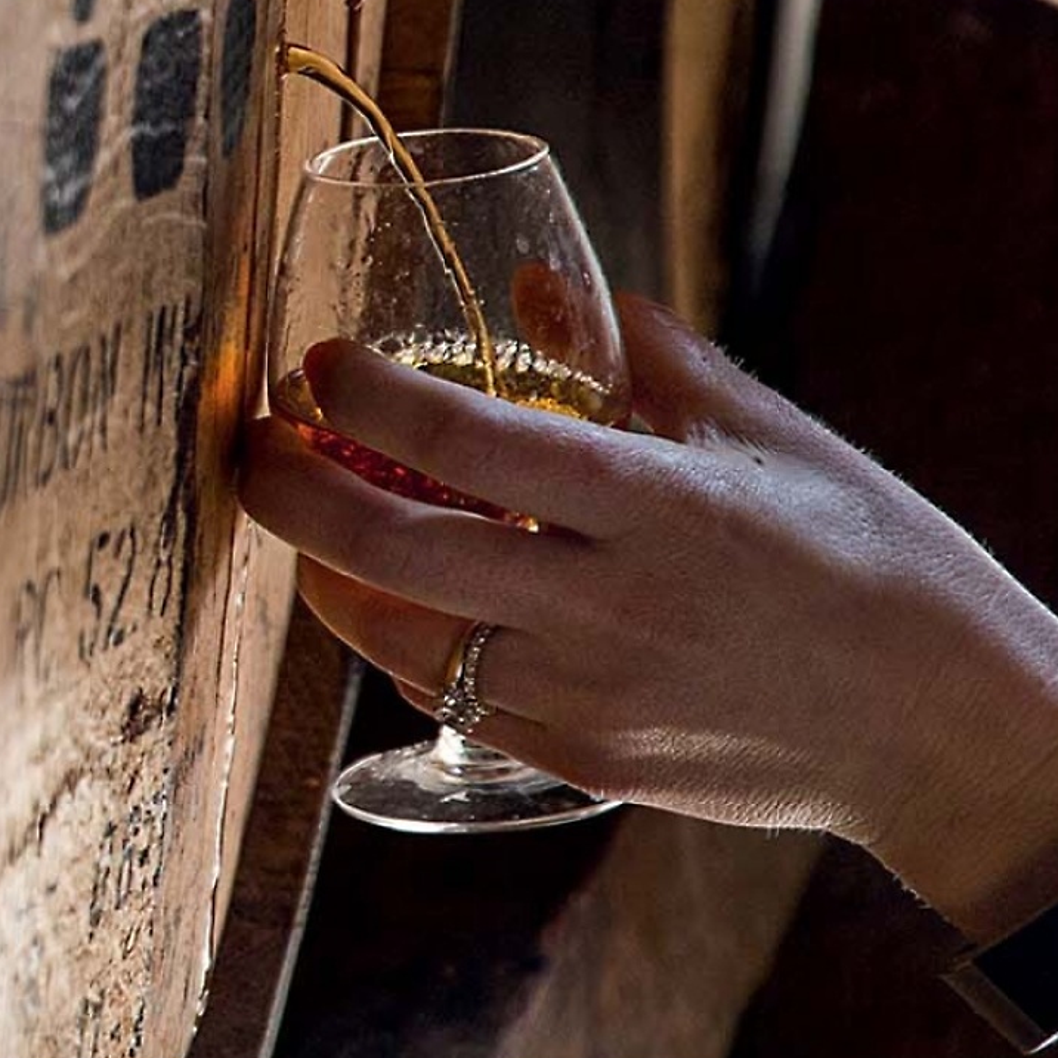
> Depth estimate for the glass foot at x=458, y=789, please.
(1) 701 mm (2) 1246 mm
1
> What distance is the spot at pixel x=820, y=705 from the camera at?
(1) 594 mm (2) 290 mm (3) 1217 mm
1
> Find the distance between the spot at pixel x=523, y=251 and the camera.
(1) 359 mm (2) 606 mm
2
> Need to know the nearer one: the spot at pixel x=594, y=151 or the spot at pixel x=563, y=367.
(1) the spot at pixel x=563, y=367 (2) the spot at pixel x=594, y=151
1
